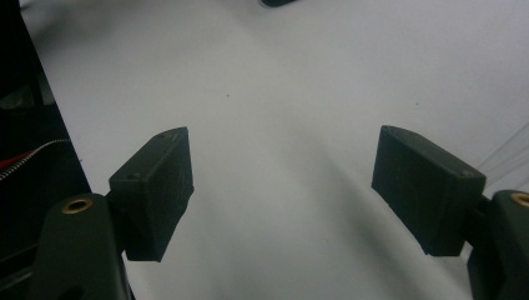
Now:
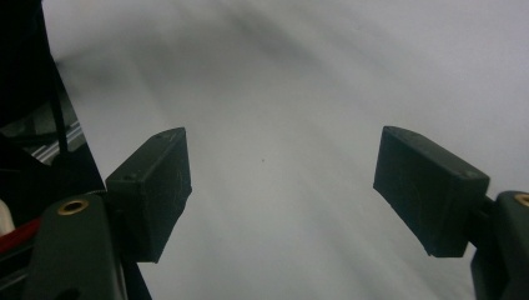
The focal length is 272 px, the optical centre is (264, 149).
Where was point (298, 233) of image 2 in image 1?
[260, 167]
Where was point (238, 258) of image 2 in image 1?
[198, 195]
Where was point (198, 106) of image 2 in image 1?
[164, 44]
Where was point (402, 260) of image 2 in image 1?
[368, 191]
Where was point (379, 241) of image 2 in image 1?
[346, 172]
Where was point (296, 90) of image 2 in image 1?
[266, 20]
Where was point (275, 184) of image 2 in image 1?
[238, 119]
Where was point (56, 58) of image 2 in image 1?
[19, 3]
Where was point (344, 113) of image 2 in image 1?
[317, 40]
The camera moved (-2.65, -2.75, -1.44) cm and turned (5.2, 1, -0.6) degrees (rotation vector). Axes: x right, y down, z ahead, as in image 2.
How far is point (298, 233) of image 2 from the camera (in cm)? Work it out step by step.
Same point in image 1: (260, 167)
Lens distortion: small
With the camera's turn undone = (260, 167) rotated by (-5.2, -1, 0.6) degrees = (255, 192)
Parallax in x = 255 - 298 = -43 px
Pixels from centre = 255 - 264 = -9 px
Depth = (focal length * move right - pixels from centre * move ahead) / parallax = (272 * (-2.65) - (-9) * (-1.44)) / (-43) = (-720.8 - 12.96) / (-43) = -733.76 / (-43) = 17.1 cm
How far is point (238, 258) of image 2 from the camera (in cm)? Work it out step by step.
Same point in image 1: (198, 195)
Lens distortion: small
With the camera's turn undone = (198, 195) rotated by (-5.2, -1, 0.6) degrees = (191, 220)
Parallax in x = 191 - 238 = -47 px
Pixels from centre = 191 - 264 = -73 px
Depth = (focal length * move right - pixels from centre * move ahead) / parallax = (272 * (-2.65) - (-73) * (-1.44)) / (-47) = (-720.8 - 105.12) / (-47) = -825.92 / (-47) = 17.6 cm
